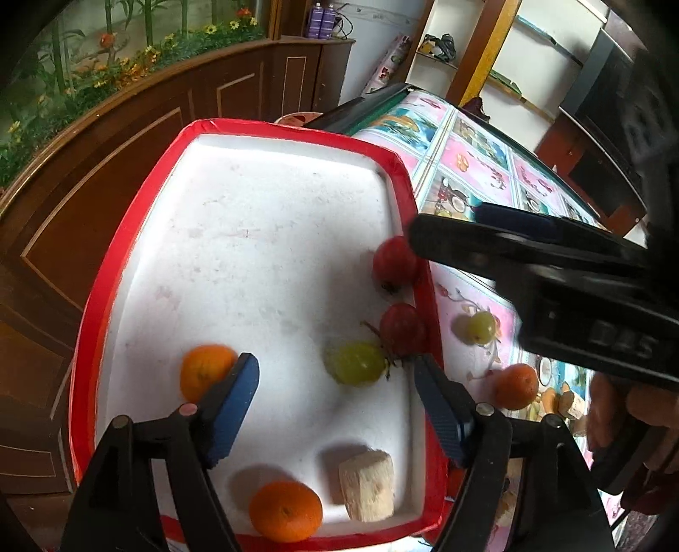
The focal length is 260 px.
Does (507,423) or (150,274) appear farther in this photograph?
(150,274)

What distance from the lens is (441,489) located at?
101 mm

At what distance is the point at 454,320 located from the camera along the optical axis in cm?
18.4

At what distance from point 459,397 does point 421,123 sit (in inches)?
15.41

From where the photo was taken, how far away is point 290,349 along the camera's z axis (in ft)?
0.469

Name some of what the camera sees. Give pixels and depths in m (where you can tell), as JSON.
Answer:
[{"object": "brown wooden cabinet", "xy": [127, 140]}, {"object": "small orange fruit", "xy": [516, 385], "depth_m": 0.139}, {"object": "white tray", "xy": [263, 237], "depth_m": 0.171}, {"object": "green grape", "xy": [355, 361], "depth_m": 0.129}, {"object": "pink picture tablecloth", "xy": [480, 170], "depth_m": 0.315}]

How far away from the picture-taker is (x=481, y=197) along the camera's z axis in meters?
0.276

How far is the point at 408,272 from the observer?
161mm

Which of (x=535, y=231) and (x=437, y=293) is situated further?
(x=437, y=293)

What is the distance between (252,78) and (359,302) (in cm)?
115.3

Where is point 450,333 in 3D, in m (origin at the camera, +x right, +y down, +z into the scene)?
(0.083, 0.034, 0.178)

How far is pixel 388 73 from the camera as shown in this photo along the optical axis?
1.033m

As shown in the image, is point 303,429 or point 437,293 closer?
point 303,429

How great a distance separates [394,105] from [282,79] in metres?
0.956

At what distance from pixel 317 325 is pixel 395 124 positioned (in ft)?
1.005

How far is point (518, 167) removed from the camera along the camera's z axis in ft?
1.245

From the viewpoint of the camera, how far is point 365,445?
0.127 metres

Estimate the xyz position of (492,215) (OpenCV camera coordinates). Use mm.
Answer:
(92, -42, 131)
